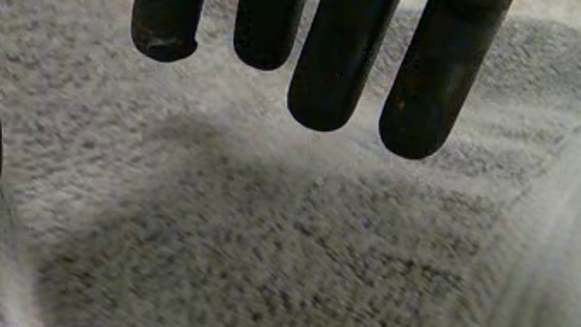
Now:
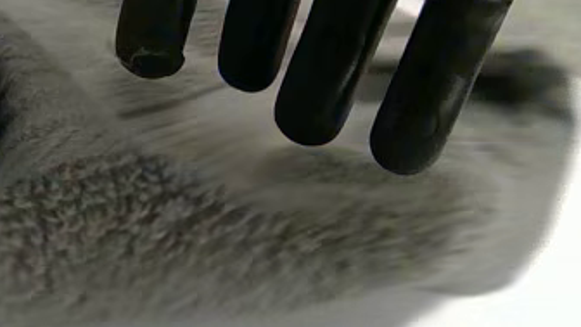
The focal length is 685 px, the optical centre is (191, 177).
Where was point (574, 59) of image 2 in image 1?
out of view
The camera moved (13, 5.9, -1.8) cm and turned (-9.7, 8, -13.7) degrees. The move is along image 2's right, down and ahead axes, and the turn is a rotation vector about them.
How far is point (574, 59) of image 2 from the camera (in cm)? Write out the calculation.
Match in image 1: out of view, so can't triangulate
Depth ≈ 54.6 cm
